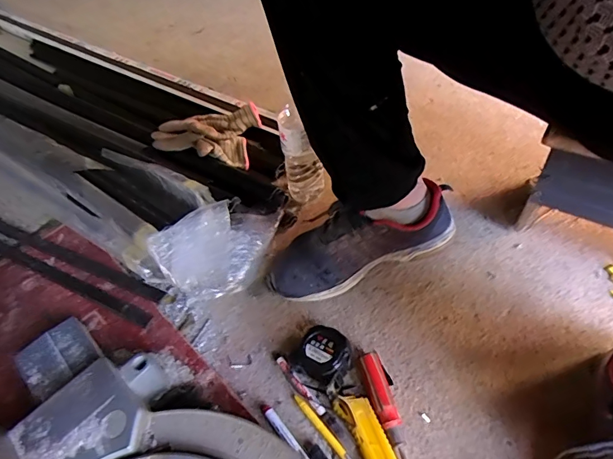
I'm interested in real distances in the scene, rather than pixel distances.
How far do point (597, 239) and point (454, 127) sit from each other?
0.31 metres

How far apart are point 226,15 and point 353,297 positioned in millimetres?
998

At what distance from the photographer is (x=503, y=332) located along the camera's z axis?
57.0 cm

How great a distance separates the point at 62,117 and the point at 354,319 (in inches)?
27.65

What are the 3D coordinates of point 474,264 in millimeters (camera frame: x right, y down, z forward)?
(241, 49, 642)

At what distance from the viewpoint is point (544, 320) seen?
0.58 meters

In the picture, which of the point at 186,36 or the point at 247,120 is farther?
the point at 186,36

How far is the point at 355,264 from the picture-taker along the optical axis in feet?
1.99

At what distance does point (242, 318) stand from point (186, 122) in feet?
1.28

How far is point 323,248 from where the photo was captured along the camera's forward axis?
0.60m

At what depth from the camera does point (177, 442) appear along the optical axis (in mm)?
426

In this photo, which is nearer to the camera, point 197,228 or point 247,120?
point 197,228

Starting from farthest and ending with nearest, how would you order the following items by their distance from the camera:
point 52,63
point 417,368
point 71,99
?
point 52,63 → point 71,99 → point 417,368

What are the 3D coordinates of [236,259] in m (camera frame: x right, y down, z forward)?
(-0.101, 0.042, 0.618)

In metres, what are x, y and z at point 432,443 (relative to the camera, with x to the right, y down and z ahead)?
(0.137, 0.234, 0.490)

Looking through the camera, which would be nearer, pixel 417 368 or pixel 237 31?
pixel 417 368

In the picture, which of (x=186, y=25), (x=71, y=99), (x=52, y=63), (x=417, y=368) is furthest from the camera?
(x=186, y=25)

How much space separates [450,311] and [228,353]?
0.30 meters

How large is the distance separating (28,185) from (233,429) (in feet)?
1.89

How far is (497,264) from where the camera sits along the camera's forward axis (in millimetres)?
637

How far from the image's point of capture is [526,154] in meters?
0.78

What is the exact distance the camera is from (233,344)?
58.9 centimetres

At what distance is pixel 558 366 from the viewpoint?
0.53 meters
